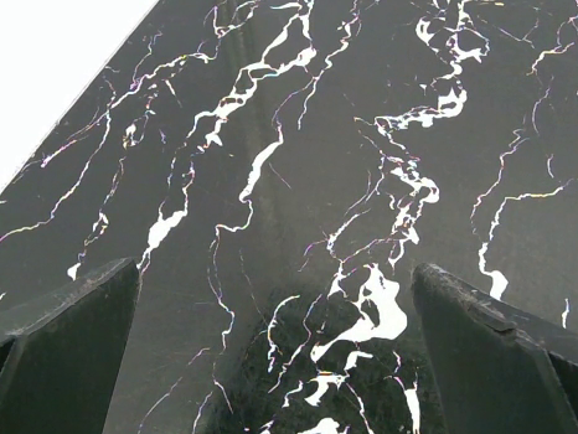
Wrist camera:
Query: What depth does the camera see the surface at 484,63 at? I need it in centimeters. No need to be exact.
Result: 33
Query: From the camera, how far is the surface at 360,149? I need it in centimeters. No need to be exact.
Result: 29
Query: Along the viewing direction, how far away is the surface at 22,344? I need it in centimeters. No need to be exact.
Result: 8
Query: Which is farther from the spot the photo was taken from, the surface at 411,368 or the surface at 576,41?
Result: surface at 576,41
